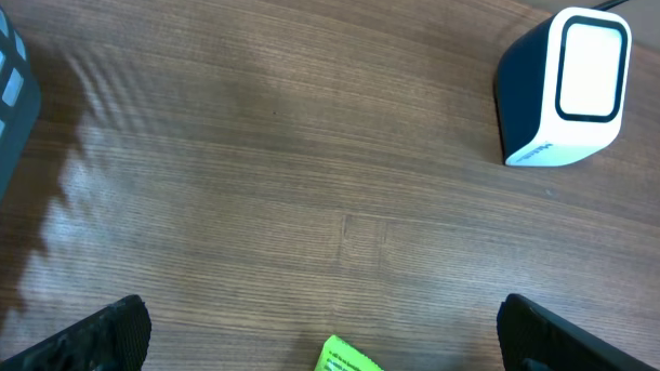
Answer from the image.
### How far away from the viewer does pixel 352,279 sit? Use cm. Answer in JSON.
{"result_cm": 28.4}

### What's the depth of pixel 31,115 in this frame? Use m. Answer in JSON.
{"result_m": 0.241}

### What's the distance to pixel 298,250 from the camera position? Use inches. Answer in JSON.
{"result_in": 11.0}

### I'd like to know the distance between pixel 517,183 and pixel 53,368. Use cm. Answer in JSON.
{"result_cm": 37.4}

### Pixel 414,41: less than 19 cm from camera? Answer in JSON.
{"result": false}

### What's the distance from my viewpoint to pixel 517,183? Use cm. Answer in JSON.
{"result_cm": 35.0}

